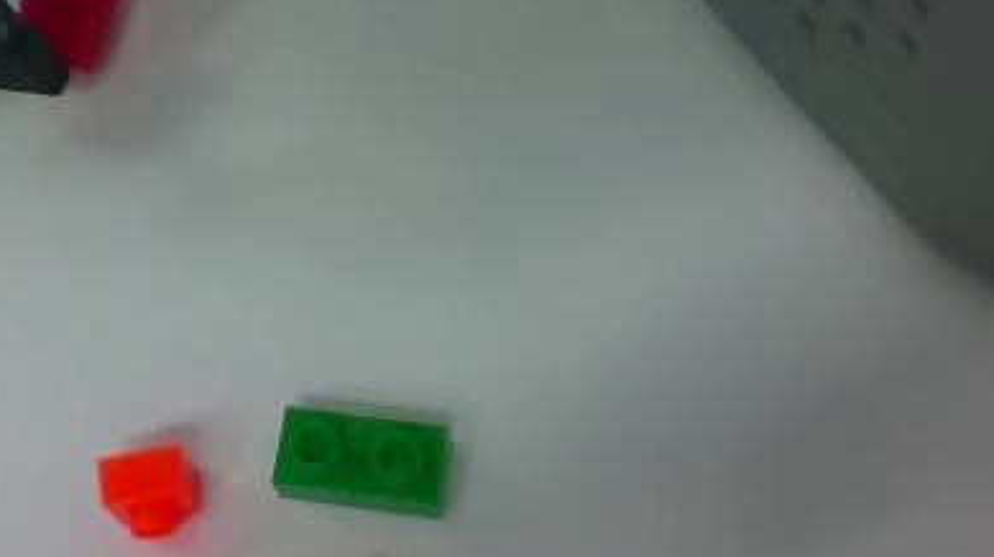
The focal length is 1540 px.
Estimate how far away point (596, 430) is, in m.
0.287
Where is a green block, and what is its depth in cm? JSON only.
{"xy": [338, 458], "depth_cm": 28.4}
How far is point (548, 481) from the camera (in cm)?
28.5
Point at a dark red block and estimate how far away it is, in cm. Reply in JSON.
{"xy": [72, 6], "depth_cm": 33.9}
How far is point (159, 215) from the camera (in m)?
0.324
